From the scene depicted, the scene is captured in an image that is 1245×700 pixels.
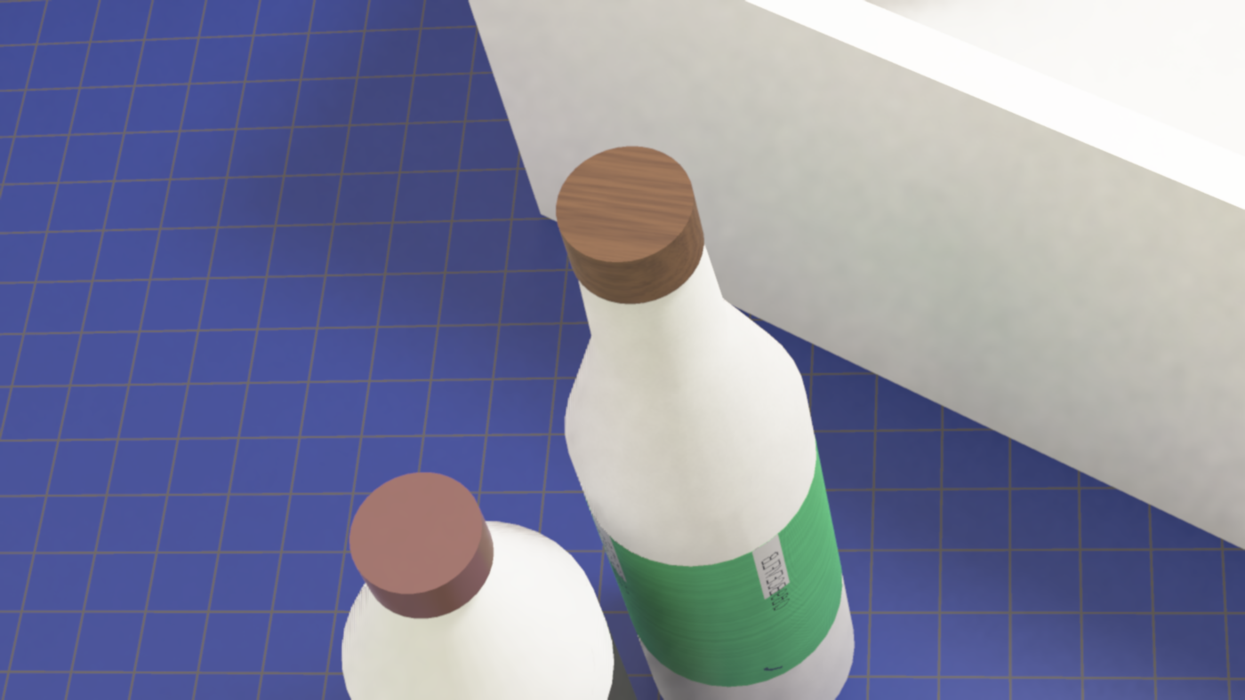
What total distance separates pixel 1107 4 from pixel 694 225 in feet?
1.098

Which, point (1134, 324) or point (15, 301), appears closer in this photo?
point (1134, 324)

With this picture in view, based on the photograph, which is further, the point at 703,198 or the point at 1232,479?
the point at 703,198

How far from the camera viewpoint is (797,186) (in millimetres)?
708

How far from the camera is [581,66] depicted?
72.6 cm

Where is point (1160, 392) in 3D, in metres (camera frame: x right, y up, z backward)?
(0.145, -0.011, -0.682)

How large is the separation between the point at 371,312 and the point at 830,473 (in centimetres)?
16.3

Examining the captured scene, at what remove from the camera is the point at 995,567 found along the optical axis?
2.421 feet

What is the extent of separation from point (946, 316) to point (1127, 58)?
149 mm

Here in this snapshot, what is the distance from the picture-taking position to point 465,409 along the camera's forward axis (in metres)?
0.795

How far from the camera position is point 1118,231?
628 mm

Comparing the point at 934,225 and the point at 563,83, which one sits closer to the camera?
the point at 934,225

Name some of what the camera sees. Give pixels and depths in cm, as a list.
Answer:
- bottle [696, 451]: 59.1 cm

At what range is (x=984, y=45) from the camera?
0.831 m

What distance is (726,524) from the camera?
23.97 inches

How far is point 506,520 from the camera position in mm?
772

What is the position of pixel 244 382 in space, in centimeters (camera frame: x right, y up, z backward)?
(-12.1, -1.0, -81.3)

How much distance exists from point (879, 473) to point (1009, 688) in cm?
7.9
